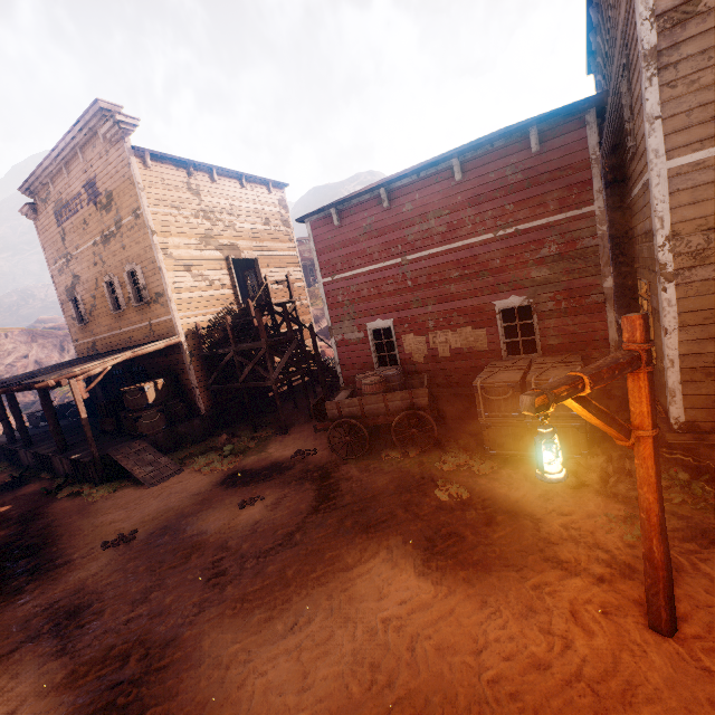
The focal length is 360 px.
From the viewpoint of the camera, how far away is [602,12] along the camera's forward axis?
8.98m

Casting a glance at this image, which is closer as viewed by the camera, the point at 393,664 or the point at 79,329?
the point at 393,664

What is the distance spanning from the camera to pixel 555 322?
8773 mm

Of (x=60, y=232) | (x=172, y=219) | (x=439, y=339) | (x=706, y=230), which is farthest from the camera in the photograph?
(x=60, y=232)

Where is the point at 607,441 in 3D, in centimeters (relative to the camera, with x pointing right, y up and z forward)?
(527, -178, 755)

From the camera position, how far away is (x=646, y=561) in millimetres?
3672

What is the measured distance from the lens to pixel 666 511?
17.9ft

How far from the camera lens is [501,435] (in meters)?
8.00

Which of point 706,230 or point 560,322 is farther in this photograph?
point 560,322

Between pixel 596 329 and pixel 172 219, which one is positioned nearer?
pixel 596 329

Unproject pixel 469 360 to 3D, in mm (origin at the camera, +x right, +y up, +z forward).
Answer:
(3182, -79, 10133)

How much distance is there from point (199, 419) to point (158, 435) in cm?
166

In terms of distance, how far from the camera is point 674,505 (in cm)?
555

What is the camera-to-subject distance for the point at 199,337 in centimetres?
1426

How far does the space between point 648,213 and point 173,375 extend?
15113 mm

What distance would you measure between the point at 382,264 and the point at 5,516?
13.5 metres

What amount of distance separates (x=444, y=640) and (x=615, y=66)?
11.3 metres

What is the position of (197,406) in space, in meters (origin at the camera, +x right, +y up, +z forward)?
(-6.43, -1.95, 14.33)

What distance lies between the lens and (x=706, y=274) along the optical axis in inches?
200

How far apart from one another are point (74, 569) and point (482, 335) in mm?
10624

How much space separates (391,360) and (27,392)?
49282mm

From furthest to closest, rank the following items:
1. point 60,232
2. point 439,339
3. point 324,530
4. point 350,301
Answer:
point 60,232 > point 350,301 > point 439,339 > point 324,530

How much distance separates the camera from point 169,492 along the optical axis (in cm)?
992
